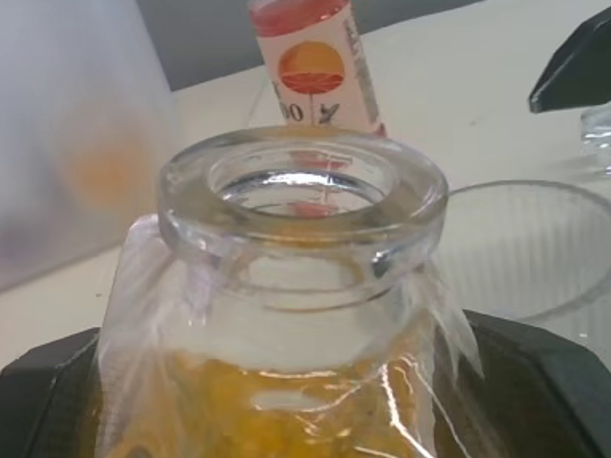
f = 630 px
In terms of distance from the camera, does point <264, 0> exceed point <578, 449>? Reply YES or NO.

YES.

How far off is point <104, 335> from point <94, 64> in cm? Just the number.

34.9

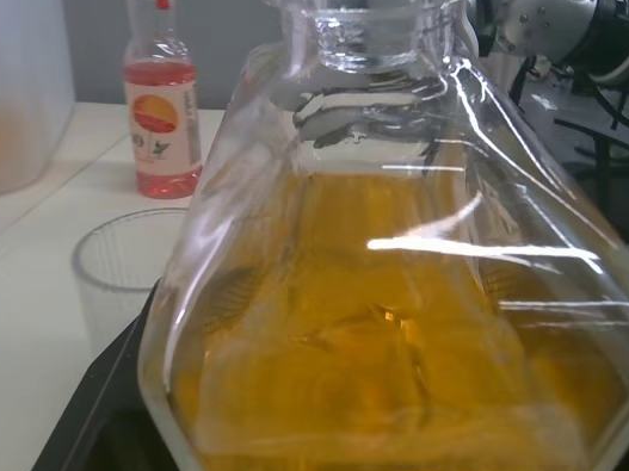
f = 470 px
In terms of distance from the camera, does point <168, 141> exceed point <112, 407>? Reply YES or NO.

YES.

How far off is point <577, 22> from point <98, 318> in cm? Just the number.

34.3

